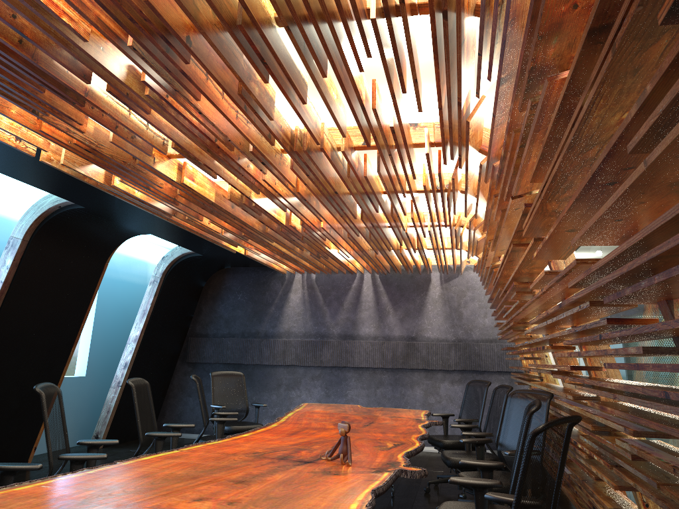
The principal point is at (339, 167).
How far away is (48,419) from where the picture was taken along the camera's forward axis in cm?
383

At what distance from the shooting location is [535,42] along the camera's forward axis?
7.44 feet

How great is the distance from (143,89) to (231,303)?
8188 mm

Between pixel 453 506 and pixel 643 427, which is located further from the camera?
pixel 453 506

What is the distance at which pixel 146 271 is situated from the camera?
11.6m

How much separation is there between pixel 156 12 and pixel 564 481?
5.98 m

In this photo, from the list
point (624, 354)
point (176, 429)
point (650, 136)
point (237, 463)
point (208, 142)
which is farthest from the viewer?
point (176, 429)

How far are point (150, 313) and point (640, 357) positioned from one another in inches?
288

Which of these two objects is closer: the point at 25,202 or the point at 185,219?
the point at 185,219

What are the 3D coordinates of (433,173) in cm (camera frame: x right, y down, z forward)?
(82, 5, 507)

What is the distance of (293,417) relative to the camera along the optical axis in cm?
627

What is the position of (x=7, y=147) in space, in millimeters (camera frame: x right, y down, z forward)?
(-2750, -165, 4819)

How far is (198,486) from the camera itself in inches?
114

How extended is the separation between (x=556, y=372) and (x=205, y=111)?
3319mm

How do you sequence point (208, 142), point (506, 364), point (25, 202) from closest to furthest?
point (208, 142)
point (25, 202)
point (506, 364)

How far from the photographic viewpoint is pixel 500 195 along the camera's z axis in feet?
14.3

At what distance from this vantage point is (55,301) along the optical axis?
24.2ft

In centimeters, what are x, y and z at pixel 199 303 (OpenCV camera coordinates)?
(-270, 262, 1120)

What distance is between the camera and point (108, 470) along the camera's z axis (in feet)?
10.7

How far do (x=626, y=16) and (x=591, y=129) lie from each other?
69 centimetres

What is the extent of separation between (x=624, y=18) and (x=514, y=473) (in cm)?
279

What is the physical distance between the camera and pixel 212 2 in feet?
8.36

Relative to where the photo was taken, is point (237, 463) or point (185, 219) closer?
point (237, 463)
